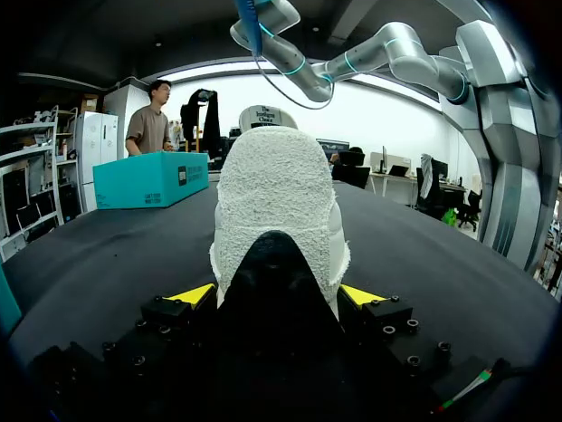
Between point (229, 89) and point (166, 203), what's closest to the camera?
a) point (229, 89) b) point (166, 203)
b) point (166, 203)

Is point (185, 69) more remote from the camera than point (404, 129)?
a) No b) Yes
a) No

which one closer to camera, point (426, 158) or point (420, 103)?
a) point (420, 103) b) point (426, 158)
b) point (426, 158)

